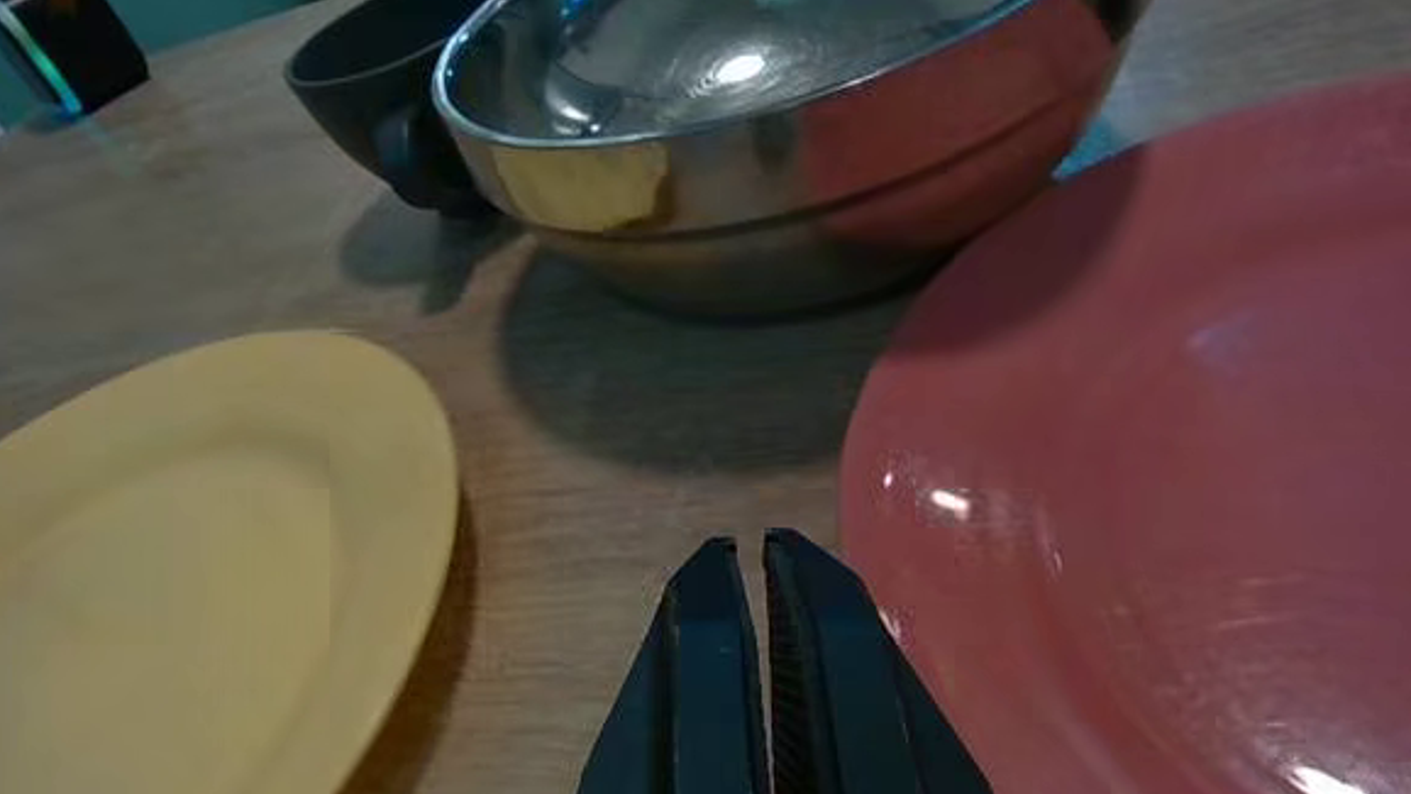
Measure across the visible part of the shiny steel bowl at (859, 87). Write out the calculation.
Physical size: about 15.3 cm
Opposite edges: (433, 87), (1104, 87)
Apparent size = 1104 - 433 = 671 px
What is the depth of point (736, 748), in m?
0.073
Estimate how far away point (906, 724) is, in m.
0.076
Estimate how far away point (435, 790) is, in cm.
17.2
